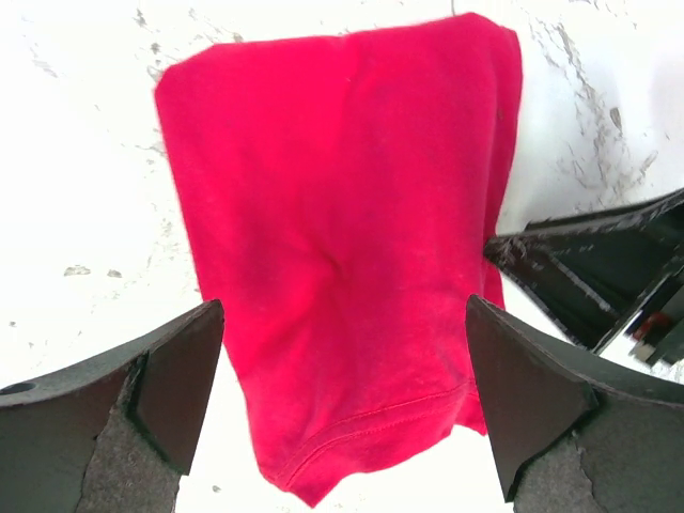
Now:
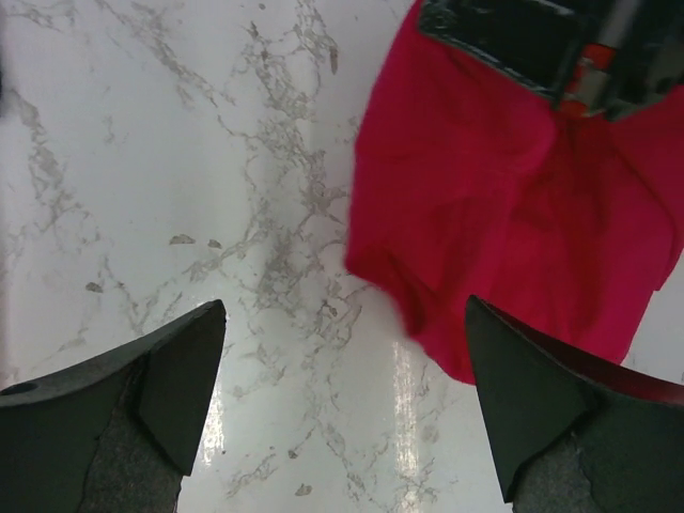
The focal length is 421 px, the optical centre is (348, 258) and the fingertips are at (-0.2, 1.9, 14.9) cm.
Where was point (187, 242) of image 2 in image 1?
[83, 272]
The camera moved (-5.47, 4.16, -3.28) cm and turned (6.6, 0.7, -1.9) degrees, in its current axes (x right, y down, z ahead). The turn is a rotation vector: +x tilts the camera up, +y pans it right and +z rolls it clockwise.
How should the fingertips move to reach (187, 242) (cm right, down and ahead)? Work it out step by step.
In image 1: (83, 272)
Lens distortion: small
With the camera's turn undone = (83, 272) rotated by (-6.6, -0.7, 1.9) degrees = (72, 312)
Disparity in x = 72 - 187 = -115 px
Pixels from centre = 72 - 348 = -276 px
Depth = (focal length · move right - pixels from centre · move ahead) / disparity = (421 · (-5.47) - (-276) · (-3.28)) / (-115) = (-2302.87 - 905.28) / (-115) = -3208.15 / (-115) = 27.9 cm
Right of the camera = (x - centre x) · depth / focal length = (187 - 348) · 27.9 / 421 = -10.7 cm
Down from the camera = (y - centre y) · depth / focal length = (242 - 258) · 27.9 / 421 = -1.1 cm
Offset = (right, down, depth) - fingertips = (-10.7, -1.1, 27.9) - (-0.2, 1.9, 14.9) = (-10.5, -3.0, 13.0) cm
Between the fingers? no
